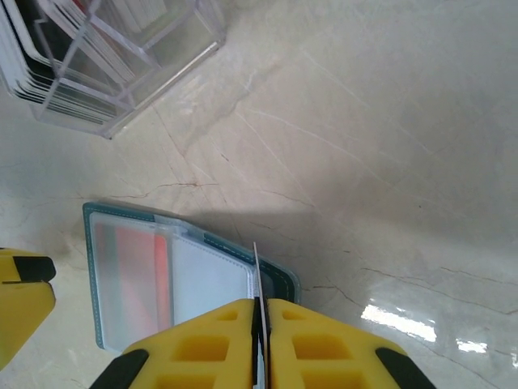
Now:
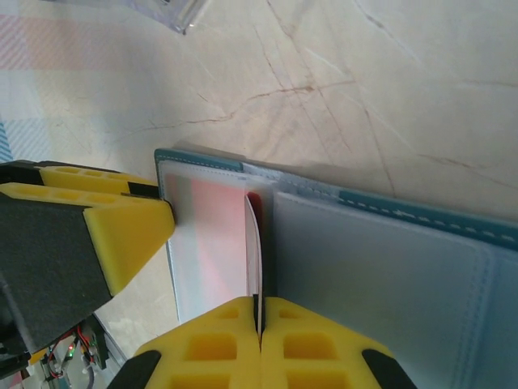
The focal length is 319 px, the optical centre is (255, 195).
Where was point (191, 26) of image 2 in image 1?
[116, 135]
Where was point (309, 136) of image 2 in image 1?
[196, 211]
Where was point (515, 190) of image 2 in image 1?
[287, 238]
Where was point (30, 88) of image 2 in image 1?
out of view
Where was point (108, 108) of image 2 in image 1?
[31, 178]
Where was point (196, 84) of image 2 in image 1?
[119, 172]
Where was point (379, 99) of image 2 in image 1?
[230, 194]
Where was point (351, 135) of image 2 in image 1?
[218, 211]
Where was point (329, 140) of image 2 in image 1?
[207, 213]
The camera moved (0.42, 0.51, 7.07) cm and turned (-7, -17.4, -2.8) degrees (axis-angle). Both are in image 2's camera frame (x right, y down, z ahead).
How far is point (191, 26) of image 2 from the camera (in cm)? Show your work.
Match in image 1: (116, 135)
Lens distortion: small
Without the rotation = (116, 135) rotated by (7, 17.4, 2.8) degrees = (222, 96)
Parallax in y = 96 − 26 = 70 px
Pixels from centre = 96 − 195 = -99 px
Depth = (focal length × move down − pixels from centre × move ahead) ÷ parallax = (319 × 0.51 − (-99) × 7.07) ÷ 70 = (162.69 − (-699.93)) ÷ 70 = 862.62 ÷ 70 = 12.3 cm
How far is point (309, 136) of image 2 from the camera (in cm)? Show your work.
Match in image 1: (196, 211)
Lens distortion: small
Without the rotation = (196, 211) rotated by (7, 17.4, 2.8) degrees = (294, 171)
Parallax in y = 171 − 136 = 35 px
Pixels from centre = 171 − 195 = -24 px
Depth = (focal length × move down − pixels from centre × move ahead) ÷ parallax = (319 × 0.51 − (-24) × 7.07) ÷ 35 = (162.69 − (-169.68)) ÷ 35 = 332.37 ÷ 35 = 9.5 cm
